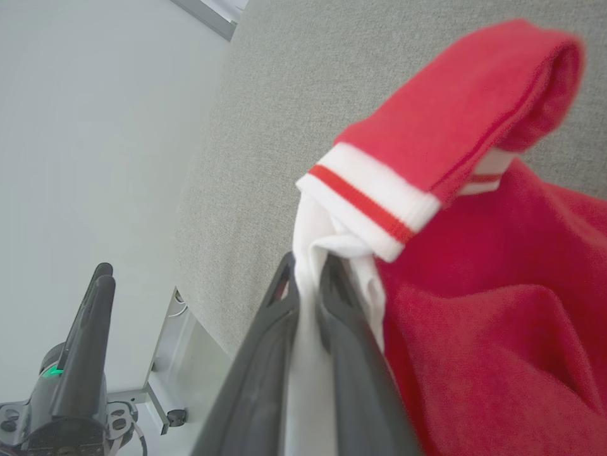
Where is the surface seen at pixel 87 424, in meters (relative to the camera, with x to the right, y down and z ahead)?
(-0.118, 0.108, 0.171)

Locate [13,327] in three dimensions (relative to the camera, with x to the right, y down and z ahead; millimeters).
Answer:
(-646, 221, 698)

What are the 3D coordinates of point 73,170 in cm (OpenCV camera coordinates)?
(-51.5, -12.8, 70.8)

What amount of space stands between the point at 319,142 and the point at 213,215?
18.5 centimetres

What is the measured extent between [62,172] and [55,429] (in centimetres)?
70.5

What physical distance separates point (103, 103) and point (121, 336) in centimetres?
61.7

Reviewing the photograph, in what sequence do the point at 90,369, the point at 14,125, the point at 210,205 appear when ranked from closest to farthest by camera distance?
1. the point at 90,369
2. the point at 210,205
3. the point at 14,125

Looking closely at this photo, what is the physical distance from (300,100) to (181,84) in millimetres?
611

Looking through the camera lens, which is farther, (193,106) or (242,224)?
(193,106)

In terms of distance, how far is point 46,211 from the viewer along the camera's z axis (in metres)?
0.70

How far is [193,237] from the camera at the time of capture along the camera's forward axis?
412 mm

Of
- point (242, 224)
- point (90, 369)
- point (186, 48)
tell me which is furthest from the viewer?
point (186, 48)

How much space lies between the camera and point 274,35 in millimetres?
351

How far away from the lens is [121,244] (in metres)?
0.81

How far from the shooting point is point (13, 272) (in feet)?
2.22

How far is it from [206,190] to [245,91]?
13.3cm

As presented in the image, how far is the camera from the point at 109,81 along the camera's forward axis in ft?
2.26

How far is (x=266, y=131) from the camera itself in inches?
12.31

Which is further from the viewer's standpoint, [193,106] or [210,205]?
[193,106]

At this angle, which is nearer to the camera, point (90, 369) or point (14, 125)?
point (90, 369)

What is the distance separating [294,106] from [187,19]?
0.63 meters

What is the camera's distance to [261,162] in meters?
0.31

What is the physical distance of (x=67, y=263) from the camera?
75.7 centimetres
